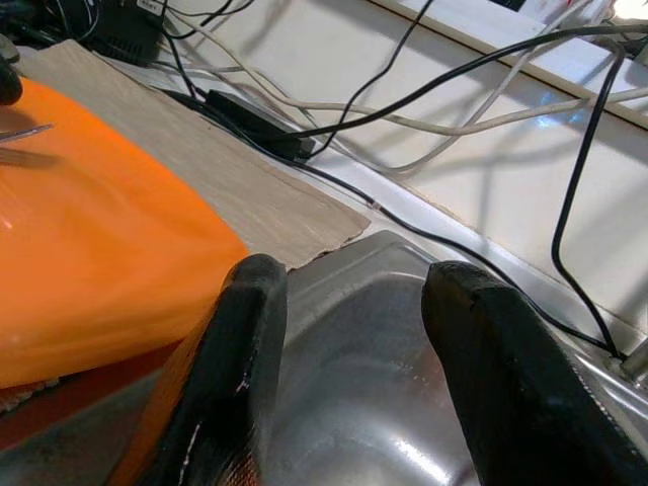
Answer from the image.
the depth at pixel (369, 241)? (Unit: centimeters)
36.1 cm
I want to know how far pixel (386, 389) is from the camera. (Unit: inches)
14.9 in
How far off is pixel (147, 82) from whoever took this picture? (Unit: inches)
20.0 in
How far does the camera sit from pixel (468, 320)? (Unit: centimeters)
7.6 cm
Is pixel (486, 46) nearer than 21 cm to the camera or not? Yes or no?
no
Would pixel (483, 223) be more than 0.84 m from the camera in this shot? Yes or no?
no
